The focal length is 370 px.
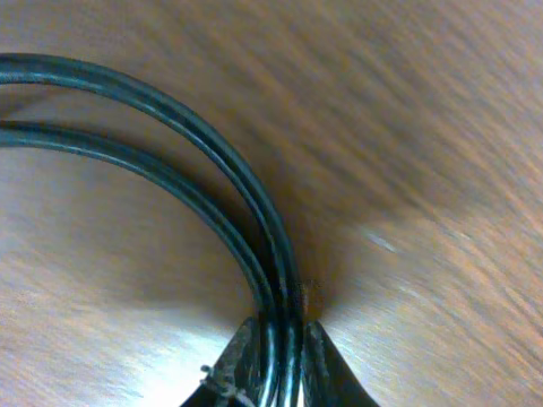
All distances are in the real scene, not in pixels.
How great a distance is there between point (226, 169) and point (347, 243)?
1.55 inches

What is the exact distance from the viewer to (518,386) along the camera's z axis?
0.115m

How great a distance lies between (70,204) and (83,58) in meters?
0.036

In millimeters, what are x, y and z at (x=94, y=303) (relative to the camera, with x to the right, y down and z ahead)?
(-48, 27, 101)

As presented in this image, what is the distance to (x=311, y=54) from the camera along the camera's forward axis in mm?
93

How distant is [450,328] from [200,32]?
0.110m

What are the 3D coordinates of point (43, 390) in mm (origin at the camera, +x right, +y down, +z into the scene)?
(-63, 52, 104)

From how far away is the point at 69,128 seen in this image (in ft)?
0.299

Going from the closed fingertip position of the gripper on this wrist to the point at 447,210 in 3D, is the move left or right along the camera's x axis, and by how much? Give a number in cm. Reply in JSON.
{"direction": "right", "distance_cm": 4.7}

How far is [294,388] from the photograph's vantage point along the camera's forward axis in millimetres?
99

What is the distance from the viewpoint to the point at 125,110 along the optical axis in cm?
9.1

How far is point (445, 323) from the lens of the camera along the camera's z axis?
0.358ft

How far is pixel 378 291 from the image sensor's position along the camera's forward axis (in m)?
0.106

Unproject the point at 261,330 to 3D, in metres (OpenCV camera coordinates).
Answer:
(-0.002, 0.034, 0.099)

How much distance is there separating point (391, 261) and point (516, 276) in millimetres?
40

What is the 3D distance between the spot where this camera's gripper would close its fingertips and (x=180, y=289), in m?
0.031

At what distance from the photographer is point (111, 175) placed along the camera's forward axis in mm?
95

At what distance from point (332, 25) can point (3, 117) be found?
0.084 metres

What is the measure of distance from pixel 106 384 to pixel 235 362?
2.26 inches

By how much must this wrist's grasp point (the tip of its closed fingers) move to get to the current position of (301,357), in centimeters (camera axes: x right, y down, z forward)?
(0.5, 0.7, 0.4)

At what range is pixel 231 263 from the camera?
10.1cm
